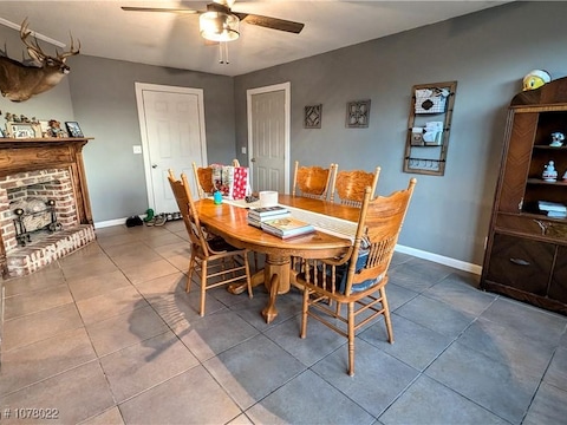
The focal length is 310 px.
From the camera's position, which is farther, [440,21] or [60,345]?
[440,21]

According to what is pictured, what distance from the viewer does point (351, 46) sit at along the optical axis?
355 centimetres

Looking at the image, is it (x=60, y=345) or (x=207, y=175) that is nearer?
(x=60, y=345)

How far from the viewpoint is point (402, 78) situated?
10.4 ft

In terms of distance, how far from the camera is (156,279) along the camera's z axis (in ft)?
9.30

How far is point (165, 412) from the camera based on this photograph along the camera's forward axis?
1.46 m

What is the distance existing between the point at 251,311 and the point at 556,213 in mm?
2377

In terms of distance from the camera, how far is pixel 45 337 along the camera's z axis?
2.01 meters

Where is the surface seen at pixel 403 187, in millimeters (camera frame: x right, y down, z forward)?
(1322, -280, 3379)

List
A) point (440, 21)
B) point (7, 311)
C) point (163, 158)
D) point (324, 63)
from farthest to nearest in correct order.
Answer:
1. point (163, 158)
2. point (324, 63)
3. point (440, 21)
4. point (7, 311)

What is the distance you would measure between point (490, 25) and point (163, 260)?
3734mm

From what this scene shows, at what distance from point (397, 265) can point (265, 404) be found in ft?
6.95

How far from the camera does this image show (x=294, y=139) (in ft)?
14.6

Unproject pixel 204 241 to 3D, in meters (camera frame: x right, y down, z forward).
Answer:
(-0.57, 0.21, 2.23)

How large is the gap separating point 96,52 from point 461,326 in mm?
4848

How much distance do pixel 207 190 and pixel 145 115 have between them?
2180 millimetres

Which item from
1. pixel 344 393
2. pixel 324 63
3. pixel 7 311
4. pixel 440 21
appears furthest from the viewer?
pixel 324 63

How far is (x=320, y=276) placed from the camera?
6.08 feet

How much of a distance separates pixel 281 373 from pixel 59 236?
311 cm

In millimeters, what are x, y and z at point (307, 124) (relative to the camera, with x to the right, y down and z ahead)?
(334, -1216, 4235)

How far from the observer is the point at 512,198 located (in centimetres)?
236

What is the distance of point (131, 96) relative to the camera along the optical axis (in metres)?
4.37
